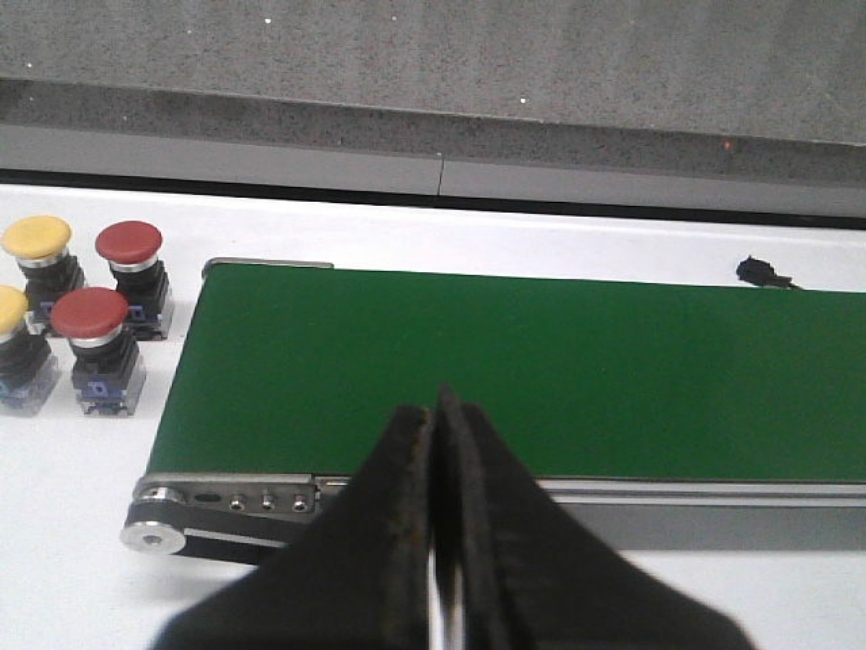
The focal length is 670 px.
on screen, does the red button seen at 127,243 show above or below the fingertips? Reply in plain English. The red button seen at 127,243 appears above the fingertips in the picture.
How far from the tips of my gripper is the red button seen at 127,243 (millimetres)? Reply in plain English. Straight-line range from the fingertips to the red button seen at 127,243: 358 mm.
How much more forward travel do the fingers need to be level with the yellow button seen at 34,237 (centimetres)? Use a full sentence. Projected onto the approach axis, the distance from the fingertips to the yellow button seen at 34,237 comes to 29.9 cm.
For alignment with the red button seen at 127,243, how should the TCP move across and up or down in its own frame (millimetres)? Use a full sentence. To center the red button seen at 127,243 on the tool axis, the gripper moves 184 mm left and 41 mm down.
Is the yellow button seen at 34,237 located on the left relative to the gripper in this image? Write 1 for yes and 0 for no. 1
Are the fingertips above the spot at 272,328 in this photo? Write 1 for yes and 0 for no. 0.
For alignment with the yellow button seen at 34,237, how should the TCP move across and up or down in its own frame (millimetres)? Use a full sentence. To line the gripper up with the yellow button seen at 34,237 in its own frame, it should move 237 mm left and 37 mm down.
